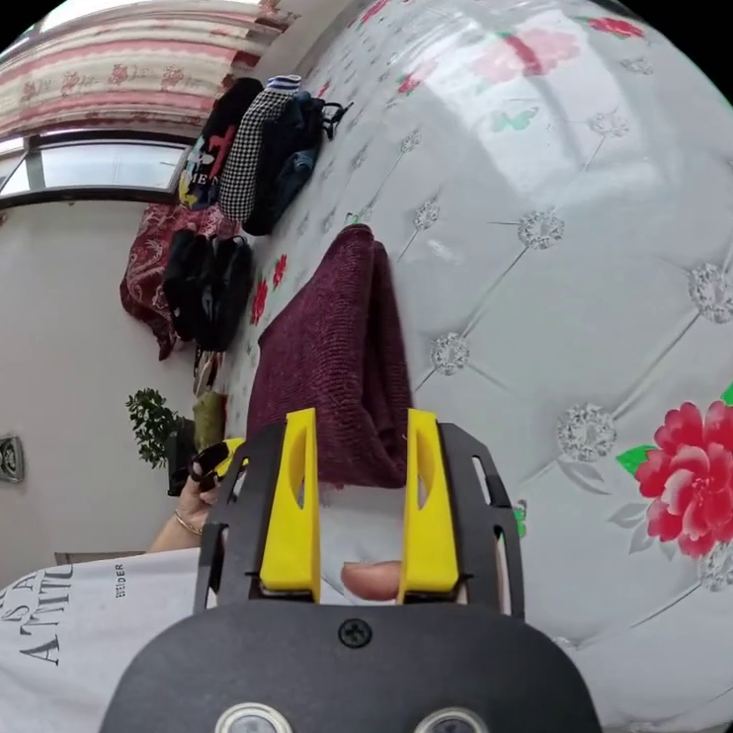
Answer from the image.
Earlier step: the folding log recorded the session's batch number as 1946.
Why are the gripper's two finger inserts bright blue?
They aren't blue; they're yellow.
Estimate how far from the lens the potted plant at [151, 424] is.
About 55.9 inches.
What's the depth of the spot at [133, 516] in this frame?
About 58.3 inches.
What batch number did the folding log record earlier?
1946
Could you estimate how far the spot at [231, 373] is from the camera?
About 48.4 inches.
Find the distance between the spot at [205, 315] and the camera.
About 42.6 inches.
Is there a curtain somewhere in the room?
Yes, a patterned one
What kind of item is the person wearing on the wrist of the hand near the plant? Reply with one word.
Bracelet
